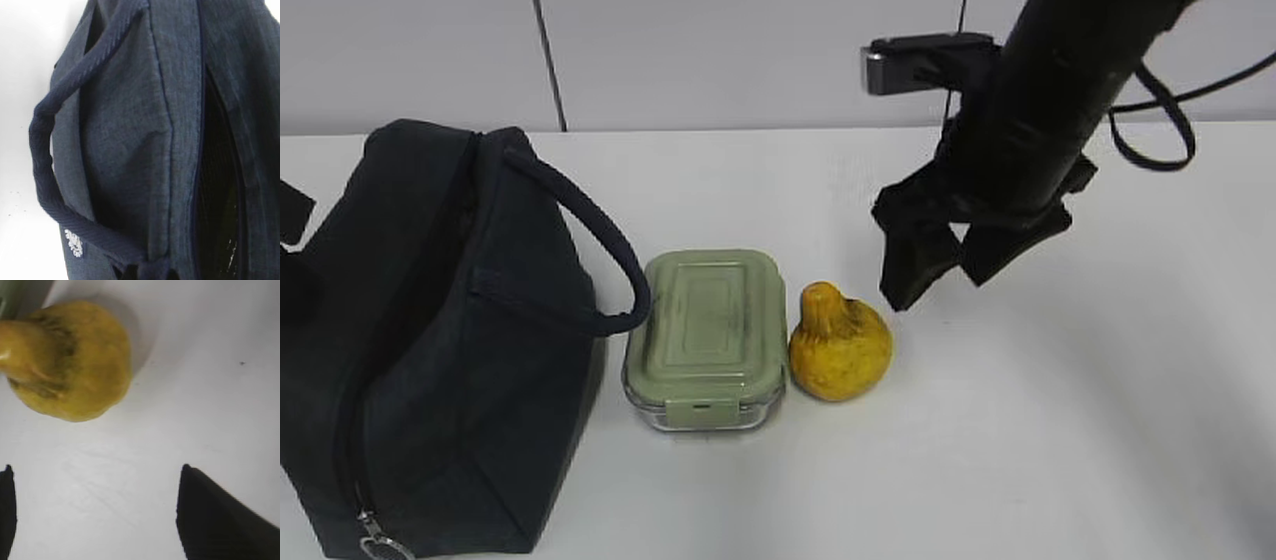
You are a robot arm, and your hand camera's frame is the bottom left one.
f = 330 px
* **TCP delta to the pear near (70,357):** 0.4 in left / 1.3 in up / 2.6 in forward
